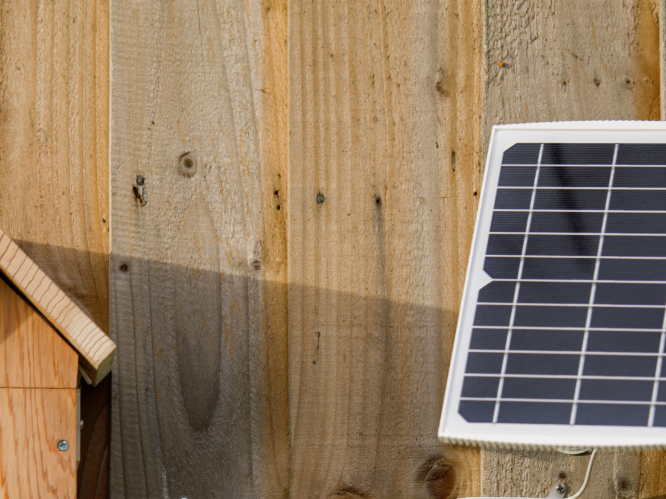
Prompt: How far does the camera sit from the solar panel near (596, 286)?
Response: Roughly 33.1 inches from the viewpoint.

